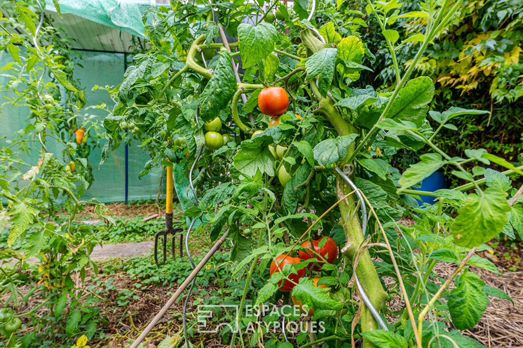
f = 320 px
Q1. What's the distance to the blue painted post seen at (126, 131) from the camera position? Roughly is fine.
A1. 343cm

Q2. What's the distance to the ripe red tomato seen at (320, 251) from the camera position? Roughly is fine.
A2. 60cm

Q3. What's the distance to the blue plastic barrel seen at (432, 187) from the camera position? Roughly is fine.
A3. 237cm

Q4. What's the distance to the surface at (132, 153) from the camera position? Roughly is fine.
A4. 376cm

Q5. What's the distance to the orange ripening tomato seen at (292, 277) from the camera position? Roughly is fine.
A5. 61cm

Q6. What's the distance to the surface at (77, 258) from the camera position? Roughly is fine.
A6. 118cm

